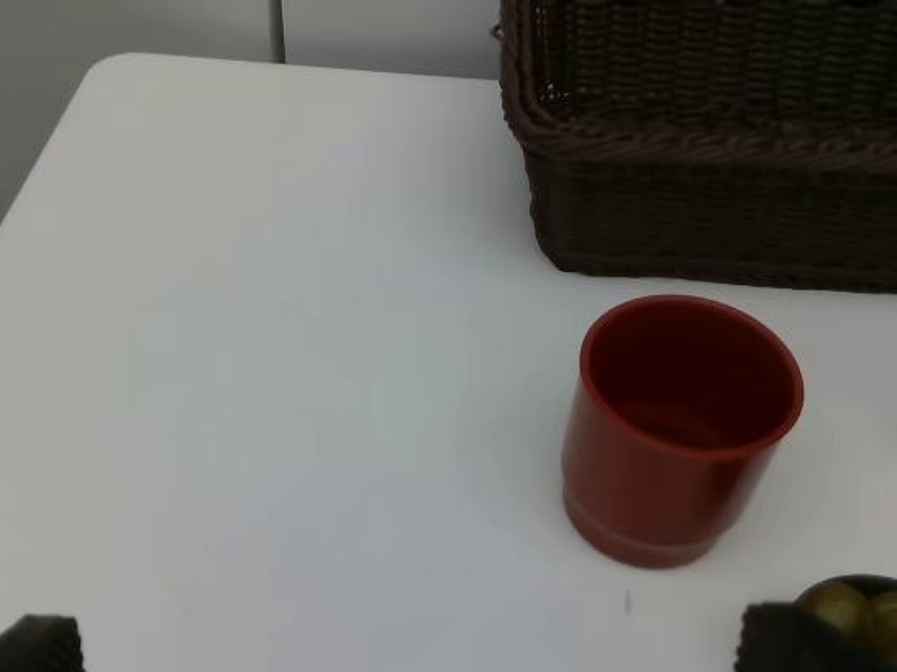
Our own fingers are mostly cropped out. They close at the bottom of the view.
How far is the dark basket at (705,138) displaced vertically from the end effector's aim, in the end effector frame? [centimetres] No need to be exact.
up 1cm
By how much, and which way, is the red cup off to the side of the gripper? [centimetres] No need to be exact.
right 13cm
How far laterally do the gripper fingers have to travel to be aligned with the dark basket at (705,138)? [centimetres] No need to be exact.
right 14cm
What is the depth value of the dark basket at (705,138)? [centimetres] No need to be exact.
43cm
